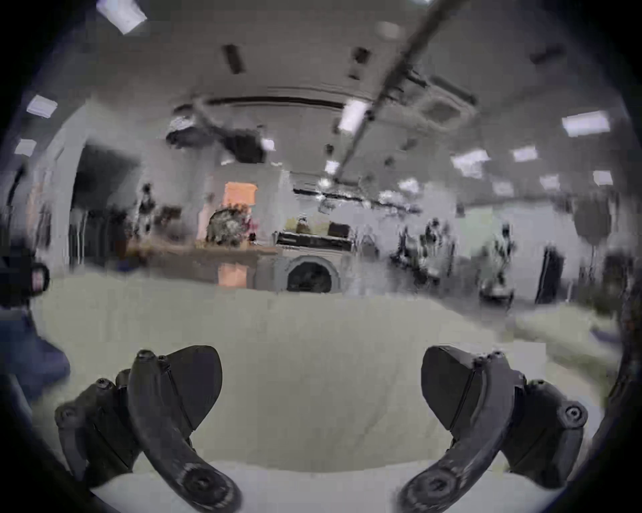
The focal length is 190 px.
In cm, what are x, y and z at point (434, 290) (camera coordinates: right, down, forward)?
(240.4, 70.9, 353.3)

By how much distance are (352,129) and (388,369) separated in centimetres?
486.1

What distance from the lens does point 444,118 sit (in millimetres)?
2331

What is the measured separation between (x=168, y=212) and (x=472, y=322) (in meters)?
6.281

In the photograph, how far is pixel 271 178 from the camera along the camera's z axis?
6.033 m

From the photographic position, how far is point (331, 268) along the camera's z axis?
1.458 m

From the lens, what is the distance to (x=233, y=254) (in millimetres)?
1074

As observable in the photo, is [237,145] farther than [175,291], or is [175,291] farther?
[237,145]

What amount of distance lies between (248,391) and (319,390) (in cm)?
13.8

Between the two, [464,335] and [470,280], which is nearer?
[464,335]

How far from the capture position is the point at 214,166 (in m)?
5.435

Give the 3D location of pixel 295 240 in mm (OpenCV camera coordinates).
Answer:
(-193, -122, 1405)

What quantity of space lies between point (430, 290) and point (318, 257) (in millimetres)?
3198

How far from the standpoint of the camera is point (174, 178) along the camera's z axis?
14.242 feet

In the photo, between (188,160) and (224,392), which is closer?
(224,392)

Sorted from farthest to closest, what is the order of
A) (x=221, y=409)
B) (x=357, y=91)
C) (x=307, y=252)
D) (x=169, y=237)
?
(x=169, y=237) → (x=357, y=91) → (x=307, y=252) → (x=221, y=409)

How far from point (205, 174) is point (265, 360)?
21.678 ft

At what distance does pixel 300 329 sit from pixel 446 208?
715.7 centimetres

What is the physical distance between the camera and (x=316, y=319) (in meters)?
0.637

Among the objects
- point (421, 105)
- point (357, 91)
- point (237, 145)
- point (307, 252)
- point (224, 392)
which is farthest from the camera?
point (237, 145)

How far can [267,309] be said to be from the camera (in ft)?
2.219

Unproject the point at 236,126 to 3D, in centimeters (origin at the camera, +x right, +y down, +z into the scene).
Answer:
(-308.5, -473.3, 543.2)

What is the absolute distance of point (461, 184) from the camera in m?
5.605
